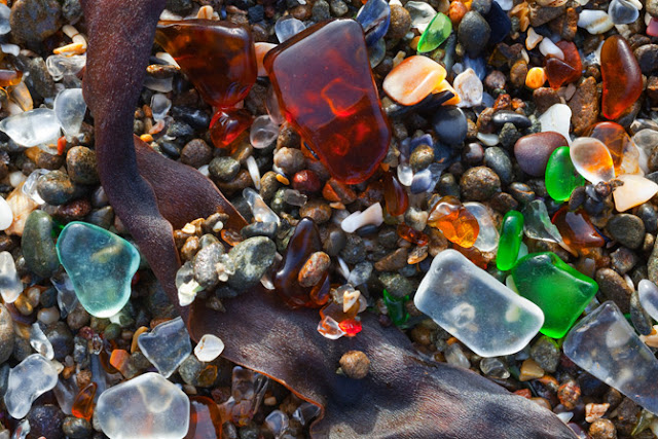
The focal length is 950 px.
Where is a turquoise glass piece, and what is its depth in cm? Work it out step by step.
Pixel: (98, 266)
Edge pixels: (74, 221), (119, 309)
Apparent span = sqrt((119 - 74)^2 + (309 - 221)^2) = 99 px
True span ≈ 1.7 cm
Depth = focal length * true span / apparent span = 950 * 1.7 / 99 = 16.3 cm
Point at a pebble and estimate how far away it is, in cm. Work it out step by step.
Pixel: (251, 261)
Edge pixels: (234, 288), (266, 238)
Apparent span = sqrt((266 - 234)^2 + (288 - 238)^2) = 59 px
True span ≈ 1.0 cm
Depth = focal length * true span / apparent span = 950 * 1.0 / 59 = 16.1 cm
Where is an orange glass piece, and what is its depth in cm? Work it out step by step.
Pixel: (332, 98)
Edge pixels: (305, 30), (365, 178)
Apparent span = sqrt((365 - 305)^2 + (178 - 30)^2) = 160 px
True span ≈ 2.8 cm
Depth = focal length * true span / apparent span = 950 * 2.8 / 160 = 16.6 cm
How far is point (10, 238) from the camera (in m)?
0.175
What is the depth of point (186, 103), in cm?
17.8
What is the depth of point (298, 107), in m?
0.169
